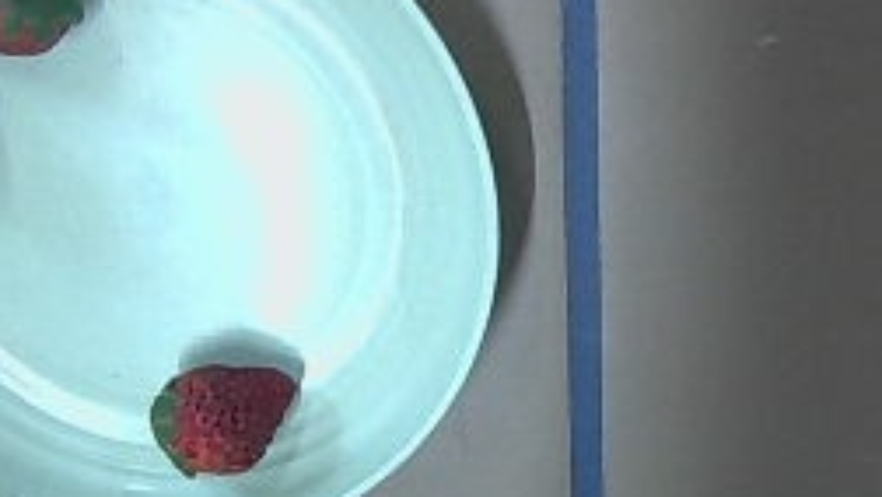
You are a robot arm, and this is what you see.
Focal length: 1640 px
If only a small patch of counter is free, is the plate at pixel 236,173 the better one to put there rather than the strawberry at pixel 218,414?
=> No
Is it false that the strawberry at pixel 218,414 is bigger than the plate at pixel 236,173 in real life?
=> Yes
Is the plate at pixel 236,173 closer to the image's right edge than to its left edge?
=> No
